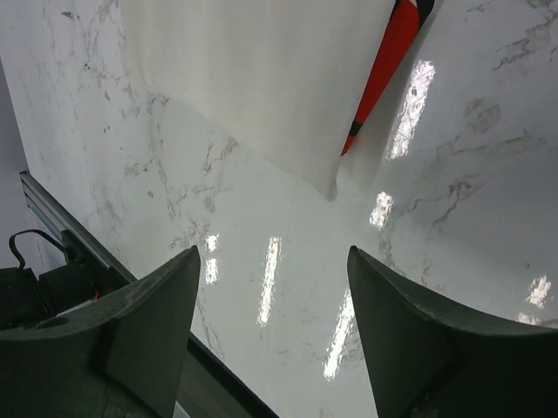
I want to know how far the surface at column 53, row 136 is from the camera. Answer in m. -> approx. 0.470 metres
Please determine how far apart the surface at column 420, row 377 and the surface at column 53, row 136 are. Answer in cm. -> approx. 54.2 centimetres
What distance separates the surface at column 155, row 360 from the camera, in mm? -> approx. 94 millimetres
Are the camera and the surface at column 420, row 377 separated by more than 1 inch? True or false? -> true
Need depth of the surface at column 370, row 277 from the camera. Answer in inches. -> approx. 4.5 inches
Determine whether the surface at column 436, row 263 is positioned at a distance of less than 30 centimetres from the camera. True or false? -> true
